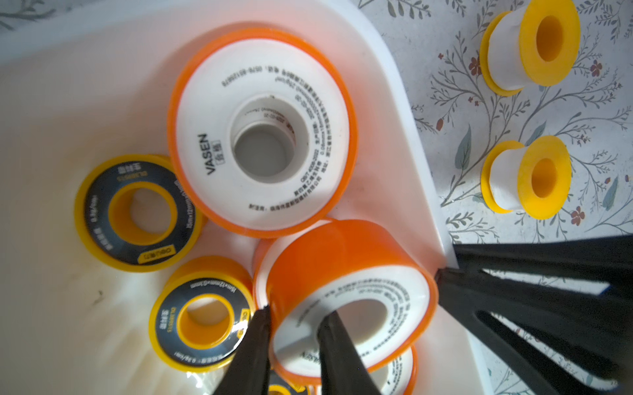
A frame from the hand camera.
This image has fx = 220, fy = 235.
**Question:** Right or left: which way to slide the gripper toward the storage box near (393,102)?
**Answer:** right

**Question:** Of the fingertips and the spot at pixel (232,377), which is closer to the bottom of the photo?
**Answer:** the spot at pixel (232,377)

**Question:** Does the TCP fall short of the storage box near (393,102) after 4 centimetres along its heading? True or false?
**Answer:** false

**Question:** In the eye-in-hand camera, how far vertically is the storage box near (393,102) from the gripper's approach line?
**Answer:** up: 8.0 centimetres

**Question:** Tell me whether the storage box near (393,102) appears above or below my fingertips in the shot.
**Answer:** above

